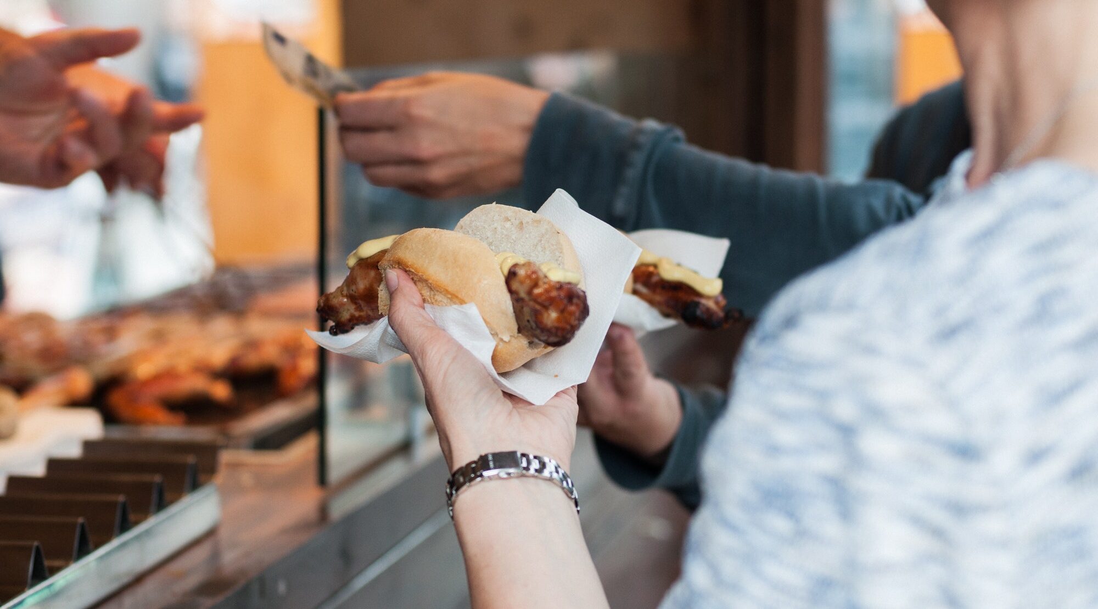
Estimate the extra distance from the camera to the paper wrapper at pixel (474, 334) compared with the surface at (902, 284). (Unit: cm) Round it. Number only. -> 12
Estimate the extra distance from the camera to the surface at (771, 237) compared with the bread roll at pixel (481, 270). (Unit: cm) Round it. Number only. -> 35
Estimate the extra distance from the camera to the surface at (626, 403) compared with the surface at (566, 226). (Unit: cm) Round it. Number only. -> 28
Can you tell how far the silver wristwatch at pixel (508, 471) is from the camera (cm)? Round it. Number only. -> 68
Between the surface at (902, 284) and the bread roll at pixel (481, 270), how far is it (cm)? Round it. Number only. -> 23
